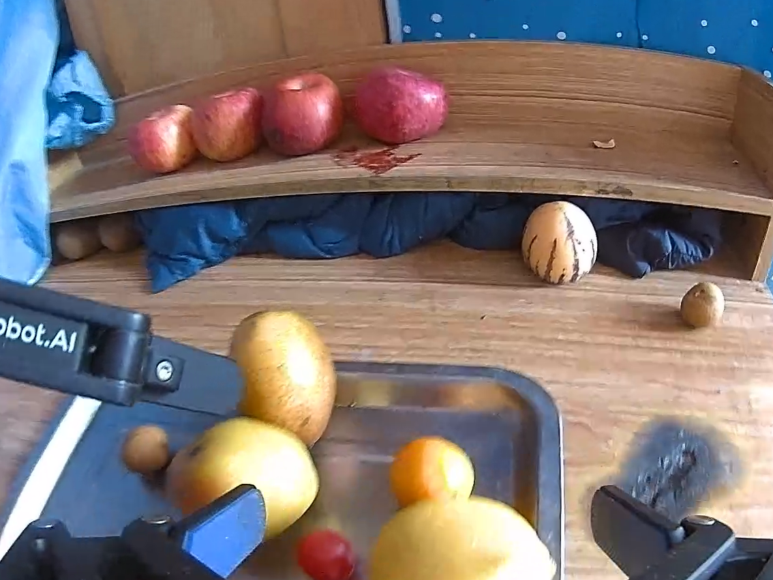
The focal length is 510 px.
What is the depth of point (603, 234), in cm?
33.2
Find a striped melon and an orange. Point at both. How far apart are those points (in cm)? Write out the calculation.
Striped melon: at (559, 242), depth ≈ 30.0 cm
Orange: at (433, 471), depth ≈ 20.3 cm
Gap in the image plane ≈ 14.2 cm
Depth gap = 30.0 - 20.3 = 9.7 cm
Distance = √(gap in the image plane² + depth gap²) = √(14.2² + 9.7²) = 17.2 cm
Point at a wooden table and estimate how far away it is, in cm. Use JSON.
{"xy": [627, 361], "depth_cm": 27.4}
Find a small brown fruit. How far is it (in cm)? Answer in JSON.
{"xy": [146, 448], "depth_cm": 23.6}
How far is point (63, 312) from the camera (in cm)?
8.1
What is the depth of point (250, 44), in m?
0.371
